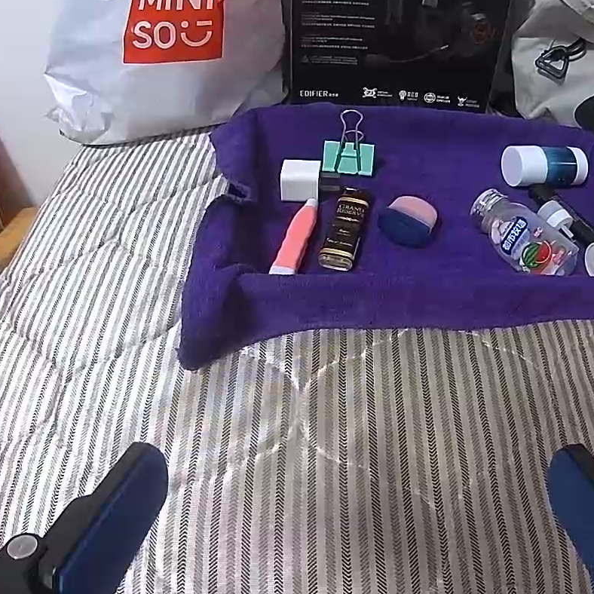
Supposing the image were spun a quarter turn four times, would the white-and-teal cylinder seen at [545, 166] lie to the left or right of the white cube plug seen at [300, 181]?
a. right
b. left

a

Someone faces the lens and wants the slim coral tube seen at [295, 237]. Starting from the white-and-teal cylinder seen at [545, 166], which way should they reach, their right or left?
a. left
b. right

b

Should a rope on the rounded pink-and-navy eraser seen at [409, 220] be pulled rightwards to centre it in the frame?
a. yes
b. no

b

